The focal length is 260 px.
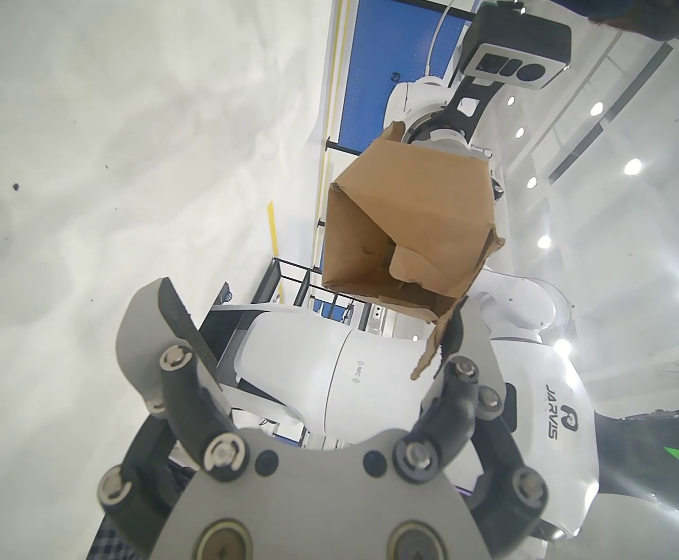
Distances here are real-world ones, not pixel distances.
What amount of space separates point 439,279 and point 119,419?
0.296 m

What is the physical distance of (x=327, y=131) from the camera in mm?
3099

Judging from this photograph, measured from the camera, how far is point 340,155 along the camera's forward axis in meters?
3.430

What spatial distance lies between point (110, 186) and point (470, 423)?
0.214 meters

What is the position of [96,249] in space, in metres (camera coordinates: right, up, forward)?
(-0.145, 0.022, 0.154)

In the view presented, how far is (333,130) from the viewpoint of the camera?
10.369 ft

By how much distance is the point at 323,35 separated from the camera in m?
0.415

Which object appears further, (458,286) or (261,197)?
(261,197)

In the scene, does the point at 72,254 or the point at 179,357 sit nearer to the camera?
the point at 179,357

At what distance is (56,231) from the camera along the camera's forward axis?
0.126 metres

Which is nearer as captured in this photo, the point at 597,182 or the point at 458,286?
the point at 458,286

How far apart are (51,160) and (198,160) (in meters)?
0.125

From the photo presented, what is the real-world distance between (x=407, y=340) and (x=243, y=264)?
168.0 cm

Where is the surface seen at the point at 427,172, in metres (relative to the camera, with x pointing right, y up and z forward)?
(0.049, 0.053, 0.118)

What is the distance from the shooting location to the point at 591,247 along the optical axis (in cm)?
345.6

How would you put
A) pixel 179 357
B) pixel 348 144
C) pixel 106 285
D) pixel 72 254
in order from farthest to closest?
1. pixel 348 144
2. pixel 106 285
3. pixel 72 254
4. pixel 179 357

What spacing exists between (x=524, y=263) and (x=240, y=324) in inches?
213.29

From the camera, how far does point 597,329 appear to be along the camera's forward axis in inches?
125.36

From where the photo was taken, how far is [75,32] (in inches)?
3.88

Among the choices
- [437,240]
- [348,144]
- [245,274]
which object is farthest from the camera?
[348,144]

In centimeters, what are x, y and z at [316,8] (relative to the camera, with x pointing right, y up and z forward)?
(-1.1, 40.7, 34.6)

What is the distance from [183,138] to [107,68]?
76 mm

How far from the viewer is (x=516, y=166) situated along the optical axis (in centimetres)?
497.1
